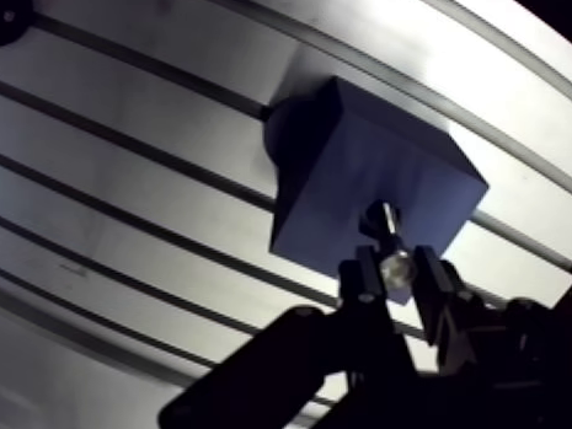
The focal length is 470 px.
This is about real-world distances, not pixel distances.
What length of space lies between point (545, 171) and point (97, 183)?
28.5cm

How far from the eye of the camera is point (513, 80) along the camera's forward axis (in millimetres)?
237

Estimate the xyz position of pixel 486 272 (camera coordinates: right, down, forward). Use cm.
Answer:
(13.7, 4.0, 30.1)

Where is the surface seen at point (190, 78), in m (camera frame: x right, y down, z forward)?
(-0.054, -0.077, 0.254)

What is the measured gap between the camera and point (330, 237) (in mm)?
210

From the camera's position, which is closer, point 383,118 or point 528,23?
point 383,118

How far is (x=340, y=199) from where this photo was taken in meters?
0.200

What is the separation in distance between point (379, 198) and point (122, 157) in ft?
0.523

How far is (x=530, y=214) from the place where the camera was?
0.277 m

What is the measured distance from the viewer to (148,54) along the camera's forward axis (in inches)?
9.49

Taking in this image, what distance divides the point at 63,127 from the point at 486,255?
284 millimetres

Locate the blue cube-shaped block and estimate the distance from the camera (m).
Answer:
(340,167), 0.193 m

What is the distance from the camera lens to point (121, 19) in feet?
0.759

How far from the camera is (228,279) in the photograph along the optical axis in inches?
12.29

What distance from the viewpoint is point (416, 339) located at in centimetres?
33.4

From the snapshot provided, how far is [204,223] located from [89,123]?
0.096m

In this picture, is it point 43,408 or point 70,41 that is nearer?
point 70,41
